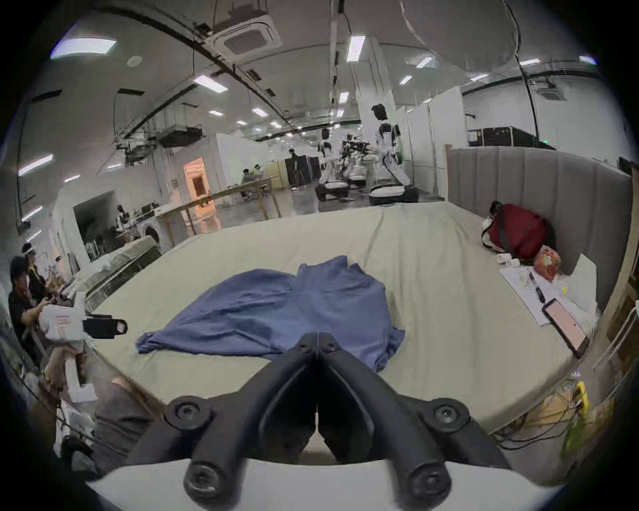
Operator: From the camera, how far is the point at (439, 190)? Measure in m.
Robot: That's 2.715m.
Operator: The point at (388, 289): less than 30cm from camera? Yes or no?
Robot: no
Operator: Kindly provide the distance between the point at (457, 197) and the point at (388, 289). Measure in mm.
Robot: It's about 910mm.
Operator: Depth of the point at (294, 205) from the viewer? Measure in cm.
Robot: I'd estimate 418.8cm.
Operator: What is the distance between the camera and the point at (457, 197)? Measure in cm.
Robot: It's roughly 87.9cm from the lens.
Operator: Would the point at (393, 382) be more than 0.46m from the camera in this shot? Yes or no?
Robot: no
